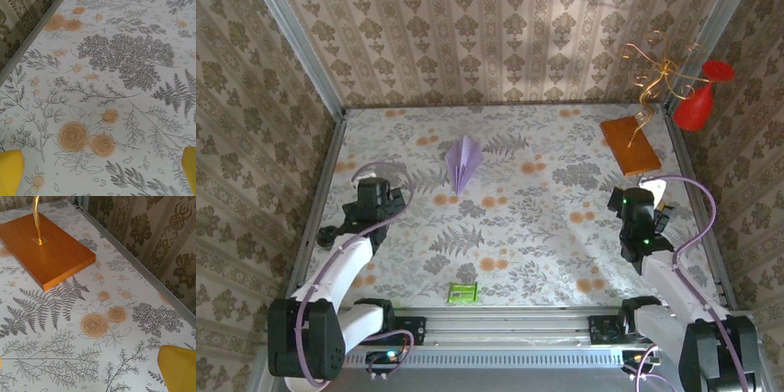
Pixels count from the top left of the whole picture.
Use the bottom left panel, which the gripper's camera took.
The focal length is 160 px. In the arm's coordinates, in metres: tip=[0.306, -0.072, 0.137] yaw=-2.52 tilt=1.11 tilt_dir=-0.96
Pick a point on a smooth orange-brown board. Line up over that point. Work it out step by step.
Smooth orange-brown board: at (43, 247)
Where the gripper would land: (77, 387)
Offset right in the picture ≈ -0.063 m
Offset up in the picture ≈ 0.240 m
Picture right, in the arm's axes = (cos(yaw), sin(yaw)) = (cos(-2.52), sin(-2.52)) = (-0.813, -0.582)
Picture up, in the arm's axes = (-sin(yaw), cos(yaw)) = (0.582, -0.813)
Move = offset right · picture right + offset up · picture up = -0.063 · (-0.813, -0.582) + 0.240 · (0.582, -0.813) = (0.191, -0.158) m
Target = tip + move = (0.306, -0.072) + (0.191, -0.158) = (0.497, -0.230) m
Distance to move = √(0.191² + (-0.158)²) = 0.248 m
Already lined up (within 0.02 m)? 0.248 ≥ 0.02, so no
